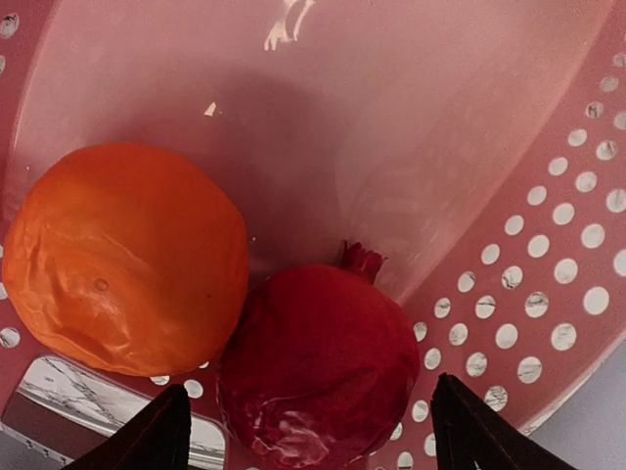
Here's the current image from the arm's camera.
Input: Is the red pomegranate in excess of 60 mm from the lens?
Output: yep
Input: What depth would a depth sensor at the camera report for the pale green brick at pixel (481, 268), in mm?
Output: no pale green brick visible
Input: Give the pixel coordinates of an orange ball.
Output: (122, 255)
